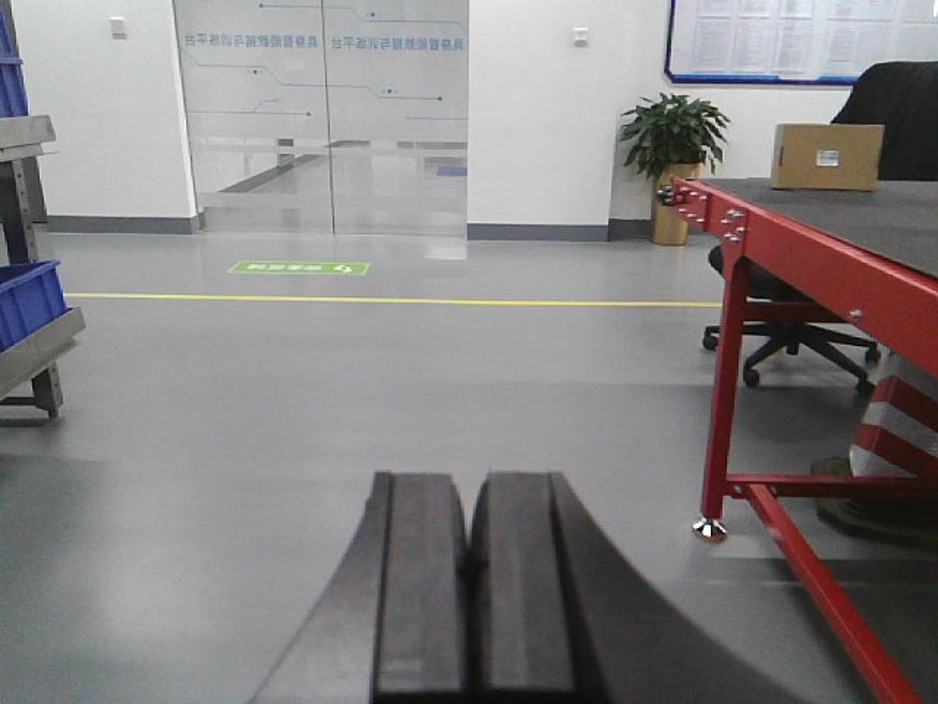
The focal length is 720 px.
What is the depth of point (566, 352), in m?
2.823
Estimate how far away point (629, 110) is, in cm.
472.3
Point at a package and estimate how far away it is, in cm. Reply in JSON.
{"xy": [806, 162], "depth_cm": 177.5}
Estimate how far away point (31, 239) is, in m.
2.099
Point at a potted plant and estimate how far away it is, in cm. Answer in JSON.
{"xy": [671, 129], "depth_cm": 441.1}
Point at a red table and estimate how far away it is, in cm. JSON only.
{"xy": [792, 250], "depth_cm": 129.2}
